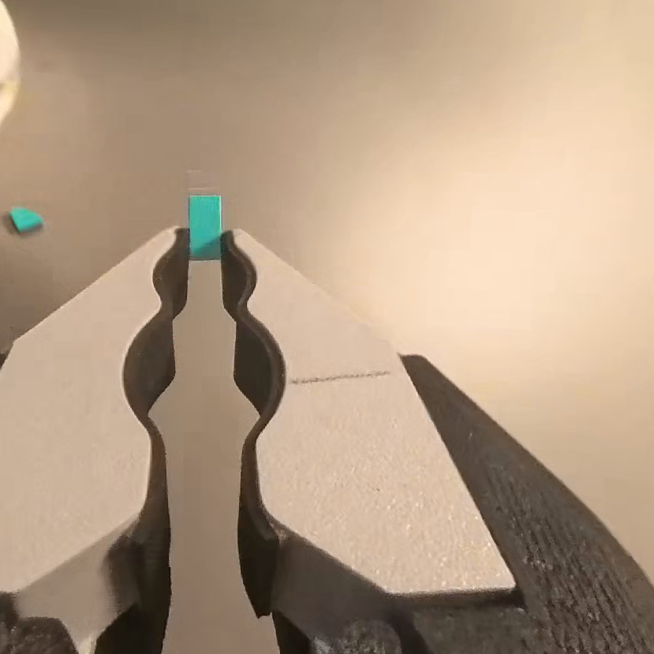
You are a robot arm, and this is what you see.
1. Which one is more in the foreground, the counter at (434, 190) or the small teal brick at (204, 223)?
small teal brick
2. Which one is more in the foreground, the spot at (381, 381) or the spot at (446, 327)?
spot at (381, 381)
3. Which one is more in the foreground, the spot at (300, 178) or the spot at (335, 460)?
spot at (335, 460)
